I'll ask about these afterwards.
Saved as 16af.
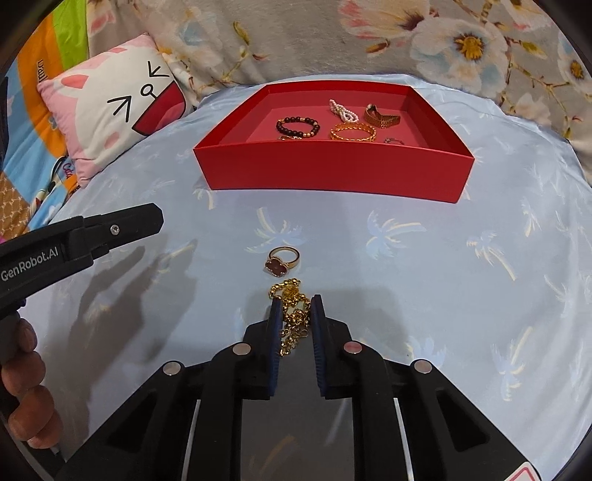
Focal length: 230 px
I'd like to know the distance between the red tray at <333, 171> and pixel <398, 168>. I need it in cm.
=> 5.2
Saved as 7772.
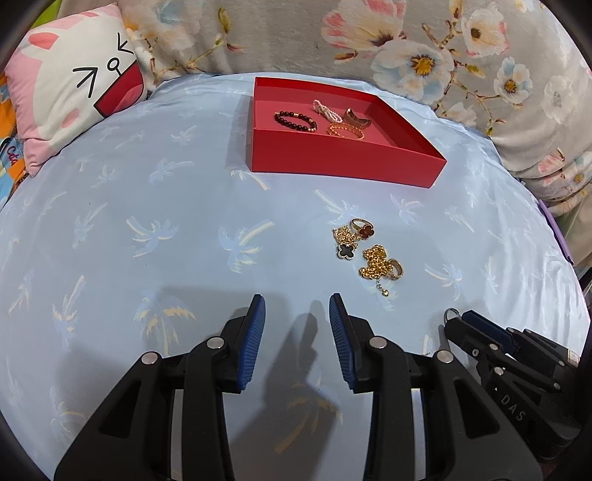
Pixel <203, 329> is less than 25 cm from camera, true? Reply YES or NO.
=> YES
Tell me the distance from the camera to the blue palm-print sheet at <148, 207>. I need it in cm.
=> 17.1
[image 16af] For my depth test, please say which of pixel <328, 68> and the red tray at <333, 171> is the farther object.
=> pixel <328, 68>
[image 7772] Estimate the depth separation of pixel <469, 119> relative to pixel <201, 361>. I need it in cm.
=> 40.4
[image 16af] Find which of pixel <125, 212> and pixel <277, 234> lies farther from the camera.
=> pixel <277, 234>
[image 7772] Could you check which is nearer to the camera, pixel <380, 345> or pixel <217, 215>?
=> pixel <380, 345>
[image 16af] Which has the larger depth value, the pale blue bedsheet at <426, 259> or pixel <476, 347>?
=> pale blue bedsheet at <426, 259>
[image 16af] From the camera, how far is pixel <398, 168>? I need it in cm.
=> 15.9
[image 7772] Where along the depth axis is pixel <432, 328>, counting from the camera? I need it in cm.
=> 14.4
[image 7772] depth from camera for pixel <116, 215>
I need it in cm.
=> 15.9
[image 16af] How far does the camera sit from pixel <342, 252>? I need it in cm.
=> 15.1
